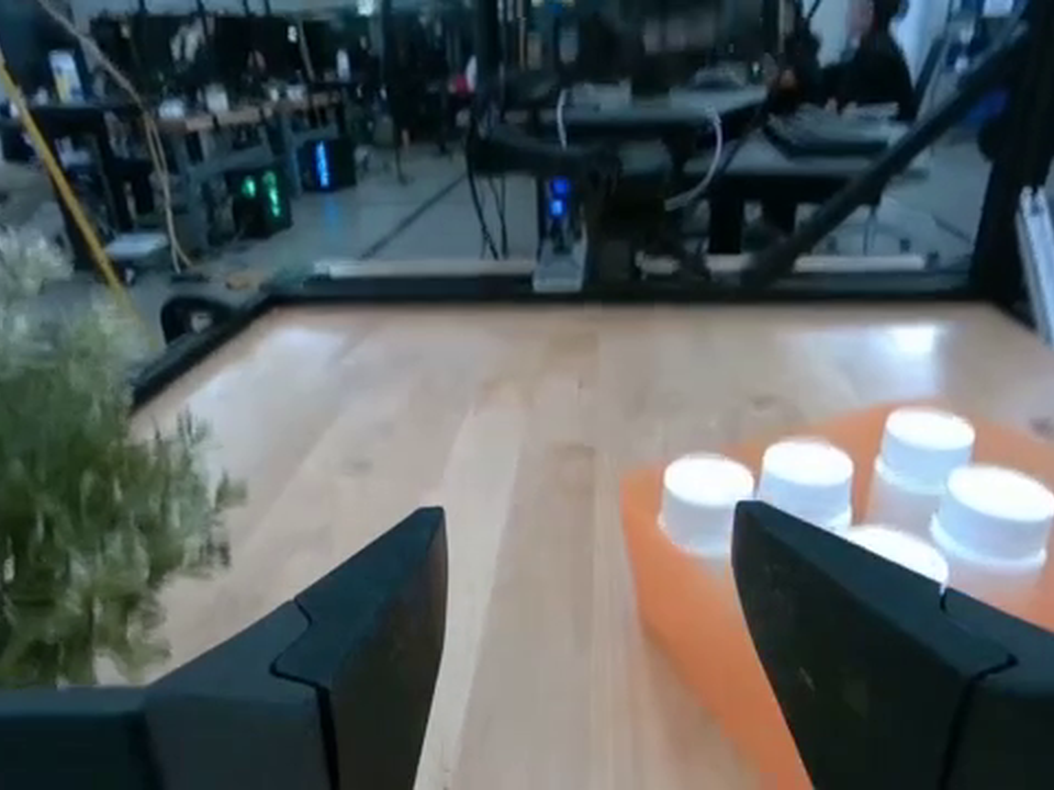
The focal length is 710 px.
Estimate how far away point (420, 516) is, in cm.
10.3
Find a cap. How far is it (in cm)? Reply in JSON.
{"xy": [705, 479], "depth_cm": 27.8}
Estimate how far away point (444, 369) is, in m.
0.588
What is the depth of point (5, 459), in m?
0.161
